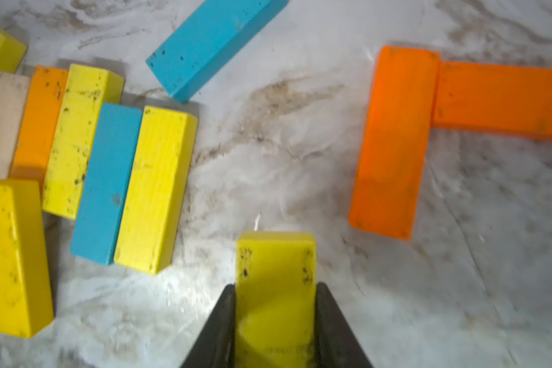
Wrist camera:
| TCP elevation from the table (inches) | 2 |
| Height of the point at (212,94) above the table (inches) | 0 |
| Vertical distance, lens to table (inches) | 6 |
